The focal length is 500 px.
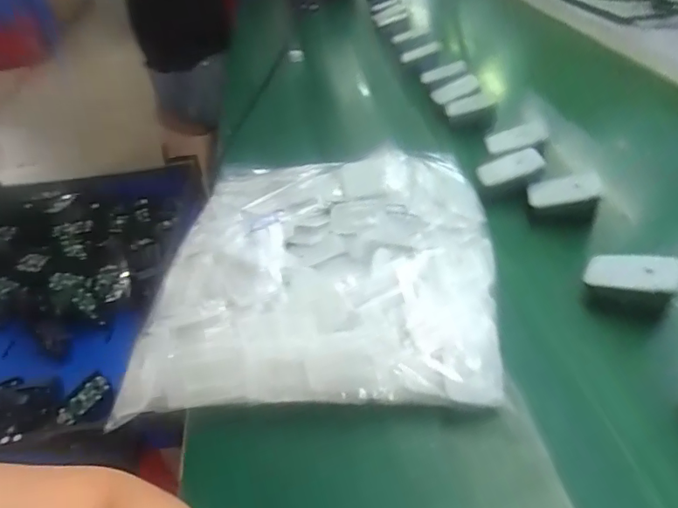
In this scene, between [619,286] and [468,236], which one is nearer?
[619,286]

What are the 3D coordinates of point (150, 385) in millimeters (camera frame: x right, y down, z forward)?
(-143, 100, 382)

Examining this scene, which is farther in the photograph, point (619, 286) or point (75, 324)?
point (75, 324)

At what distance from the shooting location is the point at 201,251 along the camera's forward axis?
462 mm

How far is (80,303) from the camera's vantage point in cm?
69.5

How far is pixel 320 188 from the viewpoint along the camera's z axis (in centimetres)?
53.7

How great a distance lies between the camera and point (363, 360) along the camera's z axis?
0.367 meters

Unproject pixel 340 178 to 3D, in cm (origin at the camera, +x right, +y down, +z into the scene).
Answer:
(0.1, -8.1, 53.9)

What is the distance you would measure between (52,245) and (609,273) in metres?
0.783

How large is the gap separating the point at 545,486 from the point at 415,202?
244mm

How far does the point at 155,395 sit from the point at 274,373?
92mm

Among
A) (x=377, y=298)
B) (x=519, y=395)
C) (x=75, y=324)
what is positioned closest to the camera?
(x=519, y=395)

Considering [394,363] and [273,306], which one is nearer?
[394,363]

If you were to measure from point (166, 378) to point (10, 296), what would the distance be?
51.1 cm

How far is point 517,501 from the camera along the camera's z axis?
1.017ft

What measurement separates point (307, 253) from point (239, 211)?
7.7 centimetres

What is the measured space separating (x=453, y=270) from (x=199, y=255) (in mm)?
227

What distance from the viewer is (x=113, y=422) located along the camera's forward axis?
0.375m

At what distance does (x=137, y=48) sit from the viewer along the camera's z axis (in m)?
1.467

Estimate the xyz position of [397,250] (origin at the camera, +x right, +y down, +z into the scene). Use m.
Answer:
(0.053, -0.003, 0.451)

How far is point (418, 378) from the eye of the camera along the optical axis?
1.178 ft

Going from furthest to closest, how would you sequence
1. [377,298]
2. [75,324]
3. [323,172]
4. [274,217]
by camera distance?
[75,324]
[323,172]
[274,217]
[377,298]

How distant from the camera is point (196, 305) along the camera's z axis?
0.423 metres
